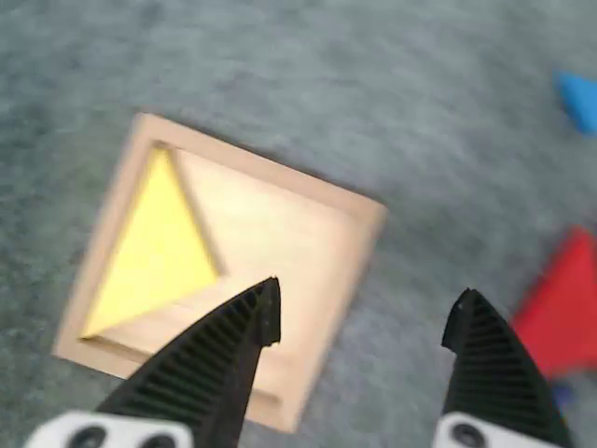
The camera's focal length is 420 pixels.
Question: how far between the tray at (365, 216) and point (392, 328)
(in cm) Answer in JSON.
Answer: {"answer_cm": 6.1}

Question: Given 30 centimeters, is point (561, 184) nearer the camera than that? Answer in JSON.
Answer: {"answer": true}

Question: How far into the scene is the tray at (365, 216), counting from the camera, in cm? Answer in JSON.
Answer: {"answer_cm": 20.3}

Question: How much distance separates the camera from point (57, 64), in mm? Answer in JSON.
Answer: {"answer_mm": 200}

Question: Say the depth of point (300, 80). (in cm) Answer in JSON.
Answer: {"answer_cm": 20.5}

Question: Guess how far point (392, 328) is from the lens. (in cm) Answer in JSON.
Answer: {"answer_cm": 21.6}

